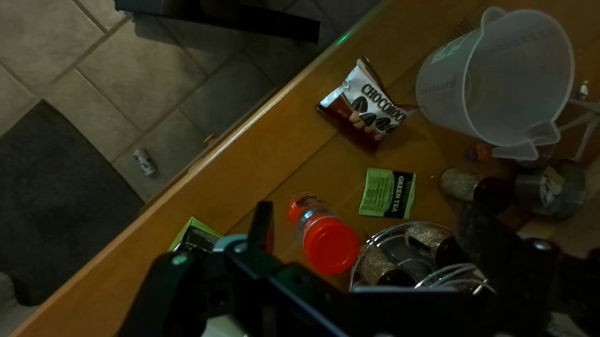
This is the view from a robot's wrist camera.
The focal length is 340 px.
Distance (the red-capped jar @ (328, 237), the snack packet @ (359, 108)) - 17 centimetres
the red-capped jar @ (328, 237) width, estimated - 5 centimetres
